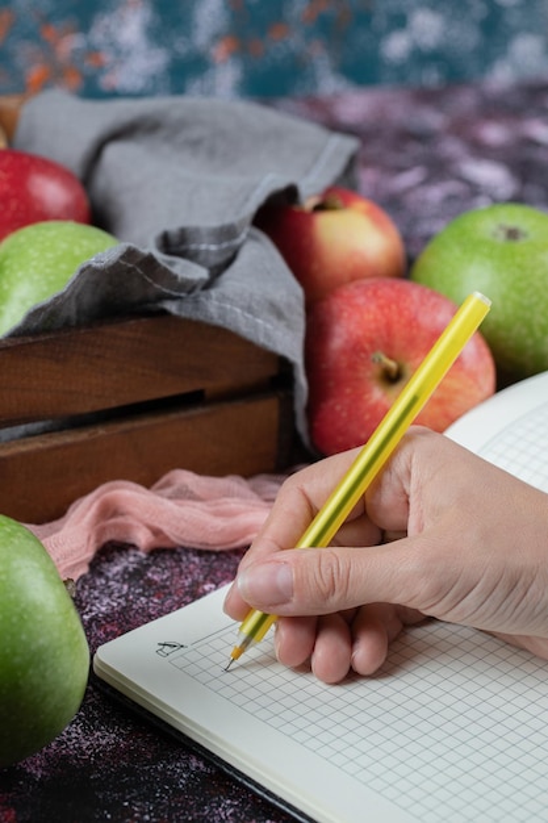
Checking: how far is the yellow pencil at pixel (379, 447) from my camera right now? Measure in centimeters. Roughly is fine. 57 centimeters
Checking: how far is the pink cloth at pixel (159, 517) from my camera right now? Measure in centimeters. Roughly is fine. 68 centimeters
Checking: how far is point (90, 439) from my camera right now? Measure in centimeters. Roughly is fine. 68 centimeters
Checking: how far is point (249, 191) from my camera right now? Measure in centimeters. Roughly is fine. 80 centimeters
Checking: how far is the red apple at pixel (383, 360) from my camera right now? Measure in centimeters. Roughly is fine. 72 centimeters
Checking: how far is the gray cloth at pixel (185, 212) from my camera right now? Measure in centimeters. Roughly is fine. 82 centimeters
